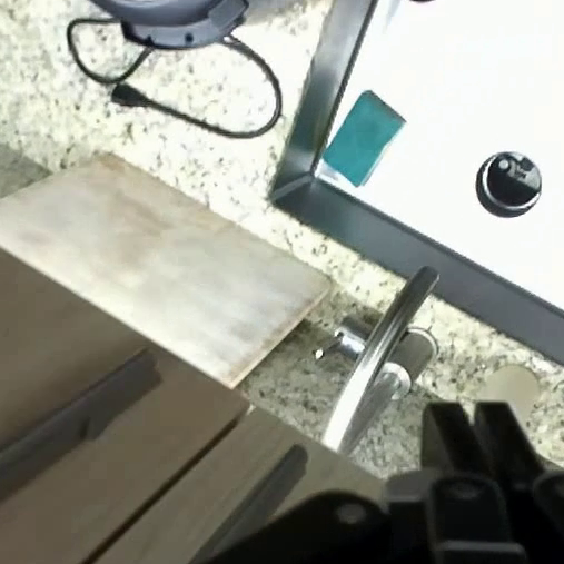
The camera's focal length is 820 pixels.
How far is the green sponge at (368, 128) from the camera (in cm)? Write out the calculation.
Physical size ≈ 11.1 cm
Opposite edges: (339, 173), (385, 104)
Size in the image = sqrt((385 - 339)^2 + (173 - 104)^2) = 83 px
Depth = focal length * physical size / size in the image = 820 * 11.1 / 83 = 109.7 cm
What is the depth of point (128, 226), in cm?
102.2
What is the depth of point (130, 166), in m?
1.121
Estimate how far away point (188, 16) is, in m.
0.752
